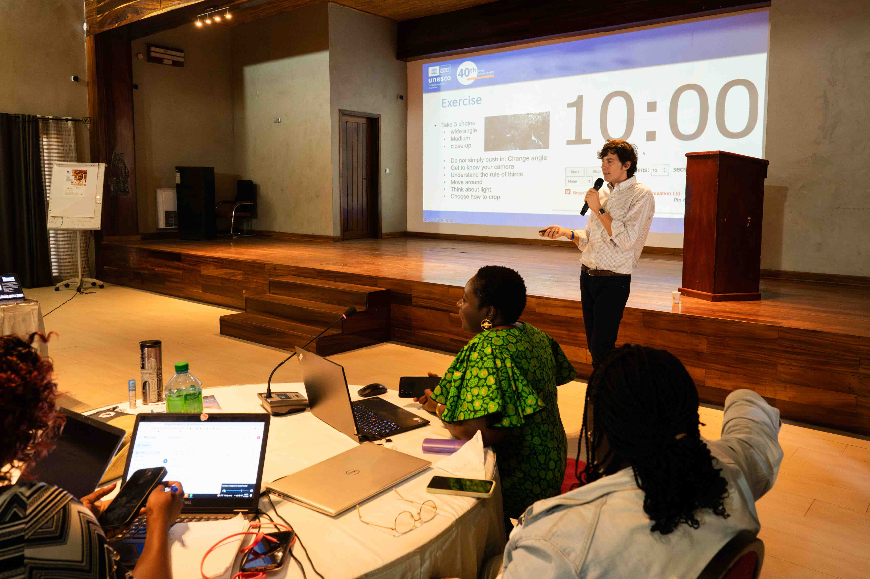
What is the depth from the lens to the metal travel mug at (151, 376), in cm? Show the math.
Opposite edges: (150, 339), (152, 403)
Real size across the line of sight ≈ 20.4 cm
Size in the image = √((152 − 150)² + (403 − 339)²) = 64 px
Focal length ≈ 650 px
Distance from the camera = focal length × real size ÷ size in the image = 650 × 20.4 ÷ 64 = 207.2 cm
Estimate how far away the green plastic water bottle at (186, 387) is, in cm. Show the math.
Opposite edges: (183, 361), (183, 412)
Real size across the line of sight ≈ 14.4 cm
Size in the image = 412 − 361 = 51 px
Distance from the camera = focal length × real size ÷ size in the image = 650 × 14.4 ÷ 51 = 183.5 cm
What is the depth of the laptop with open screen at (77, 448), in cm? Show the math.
Opposite edges: (95, 419), (61, 487)
Real size across the line of sight ≈ 16.1 cm
Size in the image = √((95 − 61)² + (487 − 419)²) = 76 px
Distance from the camera = focal length × real size ÷ size in the image = 650 × 16.1 ÷ 76 = 137.7 cm
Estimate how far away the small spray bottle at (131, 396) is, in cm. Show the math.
Opposite edges: (132, 379), (132, 409)
Real size across the line of sight ≈ 9.4 cm
Size in the image = 409 − 379 = 30 px
Distance from the camera = focal length × real size ÷ size in the image = 650 × 9.4 ÷ 30 = 203.7 cm
